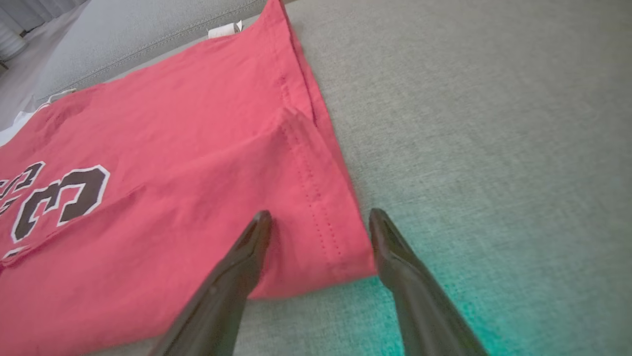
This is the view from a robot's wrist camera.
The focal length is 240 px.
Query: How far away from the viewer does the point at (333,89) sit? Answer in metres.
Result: Approximately 0.157m
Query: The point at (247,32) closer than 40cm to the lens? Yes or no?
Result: Yes
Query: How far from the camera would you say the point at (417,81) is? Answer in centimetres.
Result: Approximately 14.6cm
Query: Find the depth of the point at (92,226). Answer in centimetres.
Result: Approximately 12.9cm
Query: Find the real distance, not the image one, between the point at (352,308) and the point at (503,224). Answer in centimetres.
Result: Approximately 7.2cm
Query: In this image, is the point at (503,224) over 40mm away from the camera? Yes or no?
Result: Yes
